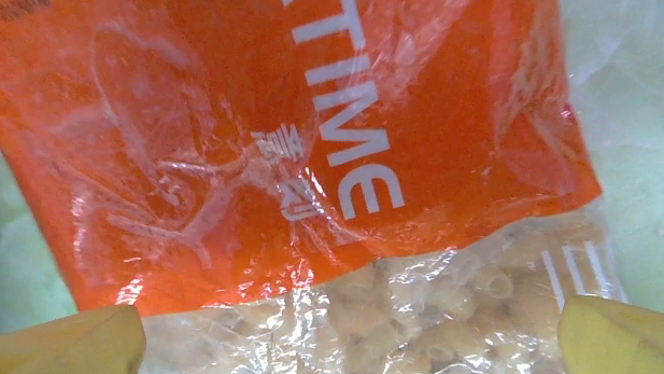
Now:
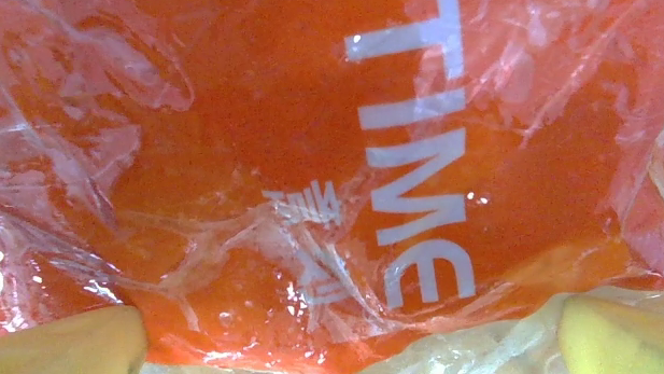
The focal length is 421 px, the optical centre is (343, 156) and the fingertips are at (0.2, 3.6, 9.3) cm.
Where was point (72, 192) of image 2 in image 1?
[131, 153]
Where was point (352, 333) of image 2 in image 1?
[322, 243]
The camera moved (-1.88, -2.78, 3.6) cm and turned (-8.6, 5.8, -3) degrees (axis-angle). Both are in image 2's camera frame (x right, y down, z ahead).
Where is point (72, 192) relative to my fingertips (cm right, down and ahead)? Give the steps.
Same point in image 1: (131, 153)
Lens distortion: small
Without the rotation = (131, 153) rotated by (8.6, -5.8, 3) degrees = (73, 74)
Shift in y = 74 − 192 = -118 px
Pixels from centre = 74 − 156 = -82 px
Depth = (focal length × move down − pixels from centre × move ahead) / shift = (421 × (-2.78) − (-82) × 3.6) / (-118) = (-1170.38 − (-295.2)) / (-118) = -875.18 / (-118) = 7.4 cm
Right of the camera = (x − centre x) × depth / focal length = (72 − 343) × 7.4 / 421 = -4.8 cm
Down from the camera = (y − centre y) × depth / focal length = (192 − 156) × 7.4 / 421 = 0.6 cm
Offset = (right, down, depth) − fingertips = (-4.8, 0.6, 7.4) − (0.2, 3.6, 9.3) = (-5.0, -3.0, -1.9) cm
Between the fingers? no
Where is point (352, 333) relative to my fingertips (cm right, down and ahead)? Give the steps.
Same point in image 1: (322, 243)
Lens distortion: small
Without the rotation = (322, 243) rotated by (8.6, -5.8, 3) degrees = (277, 177)
Shift in y = 177 − 333 = -156 px
Pixels from centre = 177 − 156 = 21 px
Depth = (focal length × move down − pixels from centre × move ahead) / shift = (421 × (-2.78) − 21 × 3.6) / (-156) = (-1170.38 − 75.6) / (-156) = -1245.98 / (-156) = 8.0 cm
Right of the camera = (x − centre x) × depth / focal length = (352 − 343) × 8.0 / 421 = 0.2 cm
Down from the camera = (y − centre y) × depth / focal length = (333 − 156) × 8.0 / 421 = 3.4 cm
Offset = (right, down, depth) − fingertips = (0.2, 3.4, 8.0) − (0.2, 3.6, 9.3) = (0.0, -0.2, -1.3) cm
Between the fingers? yes
